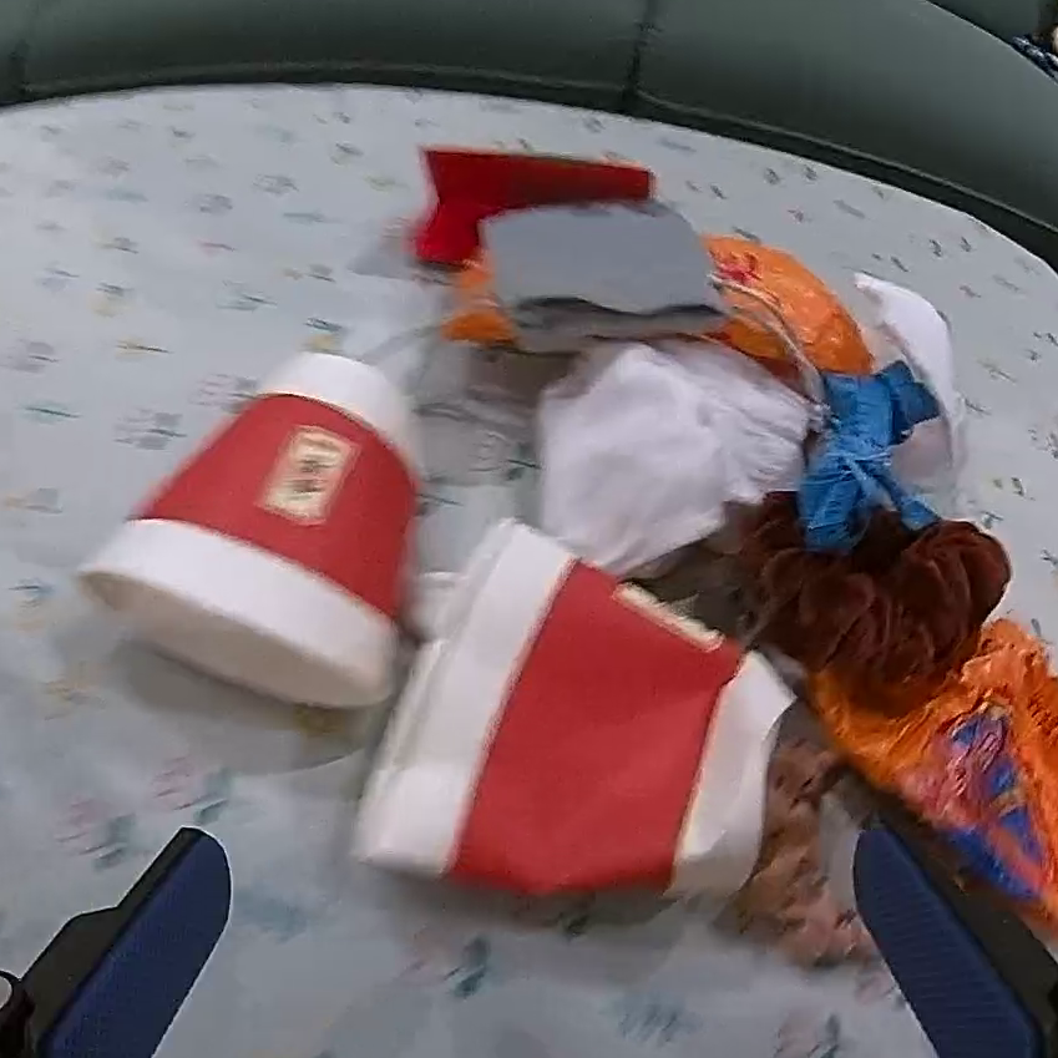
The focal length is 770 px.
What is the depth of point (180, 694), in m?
0.193
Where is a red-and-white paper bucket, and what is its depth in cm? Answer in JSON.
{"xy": [258, 566], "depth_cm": 17.3}
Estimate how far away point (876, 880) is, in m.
0.104
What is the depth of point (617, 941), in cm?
17.9
